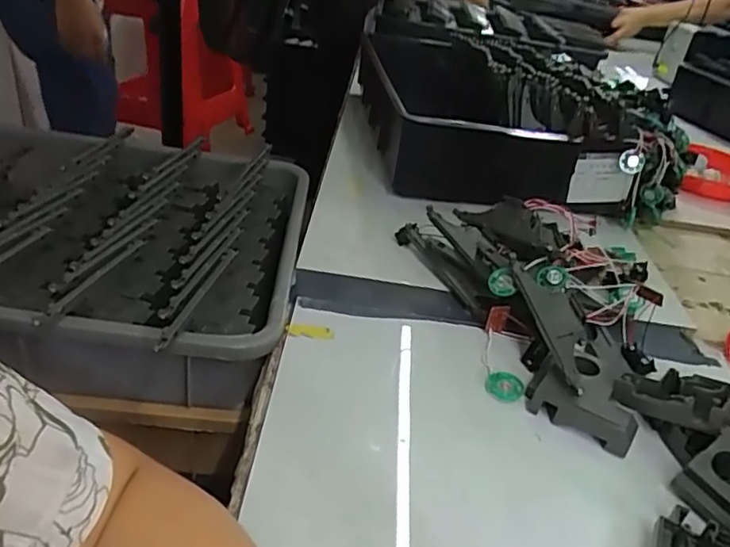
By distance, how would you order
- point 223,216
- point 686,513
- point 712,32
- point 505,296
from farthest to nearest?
point 712,32, point 223,216, point 505,296, point 686,513

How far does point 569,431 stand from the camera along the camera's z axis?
1.499ft

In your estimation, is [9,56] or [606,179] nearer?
[606,179]

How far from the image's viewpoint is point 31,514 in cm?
26.1

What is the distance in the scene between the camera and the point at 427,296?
0.599 metres

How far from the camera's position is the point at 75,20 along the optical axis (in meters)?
1.229

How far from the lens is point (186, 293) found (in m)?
0.494

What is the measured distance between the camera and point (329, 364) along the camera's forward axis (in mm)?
497

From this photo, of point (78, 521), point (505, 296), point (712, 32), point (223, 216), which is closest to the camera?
point (78, 521)

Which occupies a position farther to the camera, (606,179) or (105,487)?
(606,179)

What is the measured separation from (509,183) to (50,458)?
630mm

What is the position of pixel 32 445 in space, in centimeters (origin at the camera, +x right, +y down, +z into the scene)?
(-14.5, 7.5, 26.5)

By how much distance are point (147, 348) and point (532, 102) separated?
22.87 inches

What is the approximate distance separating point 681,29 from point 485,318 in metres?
1.663

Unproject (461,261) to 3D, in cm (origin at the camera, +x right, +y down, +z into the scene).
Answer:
(9.4, -1.2, 59.6)

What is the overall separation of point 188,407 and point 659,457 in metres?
0.375

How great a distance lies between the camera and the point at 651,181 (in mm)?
800

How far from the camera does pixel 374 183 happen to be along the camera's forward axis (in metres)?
0.851

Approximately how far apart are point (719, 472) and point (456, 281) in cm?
27.0

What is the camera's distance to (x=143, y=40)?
6.746 feet

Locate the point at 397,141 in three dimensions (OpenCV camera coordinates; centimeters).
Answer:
(4.3, -17.6, 81.3)

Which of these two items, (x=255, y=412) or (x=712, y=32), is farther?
(x=712, y=32)

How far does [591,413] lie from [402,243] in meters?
0.285
